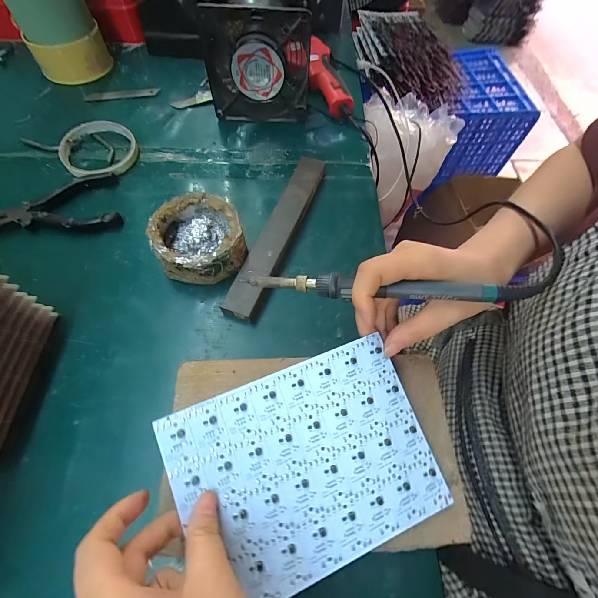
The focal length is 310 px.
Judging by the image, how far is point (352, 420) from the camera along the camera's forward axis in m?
0.223

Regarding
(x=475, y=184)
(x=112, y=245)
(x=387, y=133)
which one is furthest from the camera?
(x=475, y=184)

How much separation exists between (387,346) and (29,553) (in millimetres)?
281

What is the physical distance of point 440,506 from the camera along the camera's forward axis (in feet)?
0.702

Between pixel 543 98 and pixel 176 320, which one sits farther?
pixel 543 98

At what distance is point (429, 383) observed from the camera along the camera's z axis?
0.852ft

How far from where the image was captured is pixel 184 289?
30.8 cm

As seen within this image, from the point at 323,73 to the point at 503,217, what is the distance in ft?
1.019

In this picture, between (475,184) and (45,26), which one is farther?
(475,184)

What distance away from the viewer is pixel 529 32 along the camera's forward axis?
1975 mm

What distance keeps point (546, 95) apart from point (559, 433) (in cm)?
224.9

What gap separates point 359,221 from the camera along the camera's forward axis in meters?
0.353

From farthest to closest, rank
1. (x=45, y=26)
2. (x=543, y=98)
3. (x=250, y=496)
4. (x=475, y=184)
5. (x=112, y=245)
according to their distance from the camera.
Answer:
(x=543, y=98)
(x=475, y=184)
(x=45, y=26)
(x=112, y=245)
(x=250, y=496)

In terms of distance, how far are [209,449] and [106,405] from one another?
110mm

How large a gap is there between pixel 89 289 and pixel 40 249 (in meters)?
0.073

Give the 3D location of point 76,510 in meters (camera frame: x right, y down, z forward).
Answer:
(-0.156, 0.149, 0.221)

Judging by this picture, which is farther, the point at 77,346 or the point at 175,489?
the point at 77,346

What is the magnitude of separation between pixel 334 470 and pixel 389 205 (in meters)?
0.684

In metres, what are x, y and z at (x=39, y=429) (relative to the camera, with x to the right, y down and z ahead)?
(-0.202, 0.102, 0.246)

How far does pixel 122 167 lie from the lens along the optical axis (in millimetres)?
362

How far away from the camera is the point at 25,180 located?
1.173 ft

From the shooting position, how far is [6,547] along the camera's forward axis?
0.213 metres

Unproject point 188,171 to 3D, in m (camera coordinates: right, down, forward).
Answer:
(-0.130, -0.151, 0.373)
